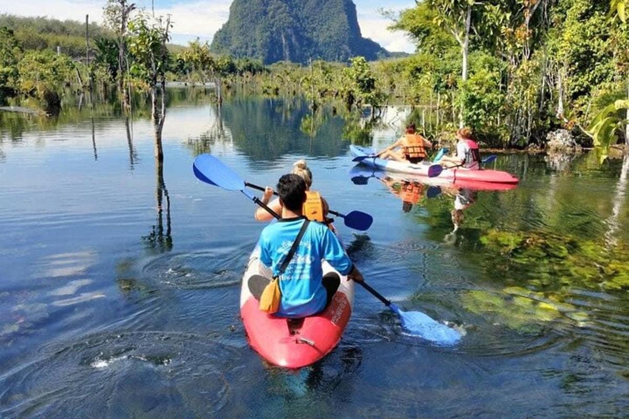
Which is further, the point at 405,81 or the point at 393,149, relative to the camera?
the point at 405,81

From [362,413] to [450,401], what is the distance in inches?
27.9

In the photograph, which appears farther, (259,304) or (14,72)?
(14,72)

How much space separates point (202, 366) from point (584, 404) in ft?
10.0

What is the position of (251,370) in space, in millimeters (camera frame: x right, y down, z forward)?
(-519, 1330, 4695)

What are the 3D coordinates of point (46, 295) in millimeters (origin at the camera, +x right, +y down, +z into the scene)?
(-3000, 965, 6344)

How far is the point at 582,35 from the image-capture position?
22.3 m

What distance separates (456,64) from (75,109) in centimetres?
2375

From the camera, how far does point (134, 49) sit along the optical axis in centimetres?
1247

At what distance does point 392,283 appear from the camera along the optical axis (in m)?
7.00

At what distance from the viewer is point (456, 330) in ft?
18.4

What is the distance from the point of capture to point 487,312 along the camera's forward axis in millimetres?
6066

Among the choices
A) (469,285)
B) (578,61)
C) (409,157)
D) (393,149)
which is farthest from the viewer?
(578,61)

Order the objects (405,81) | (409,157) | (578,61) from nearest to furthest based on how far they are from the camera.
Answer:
(409,157)
(578,61)
(405,81)

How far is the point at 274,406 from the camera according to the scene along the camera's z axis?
13.8ft

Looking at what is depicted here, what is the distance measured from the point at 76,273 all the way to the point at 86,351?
234 cm

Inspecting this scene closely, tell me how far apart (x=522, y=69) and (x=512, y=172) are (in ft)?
18.5

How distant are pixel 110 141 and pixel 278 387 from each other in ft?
59.1

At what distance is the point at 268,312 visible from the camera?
4.74m

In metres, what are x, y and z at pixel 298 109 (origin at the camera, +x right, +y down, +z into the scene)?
(-1.26, -7.90, 44.62)

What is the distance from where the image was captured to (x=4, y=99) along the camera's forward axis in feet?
135

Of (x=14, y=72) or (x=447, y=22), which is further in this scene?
(x=14, y=72)

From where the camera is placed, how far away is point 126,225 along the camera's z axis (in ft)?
30.8
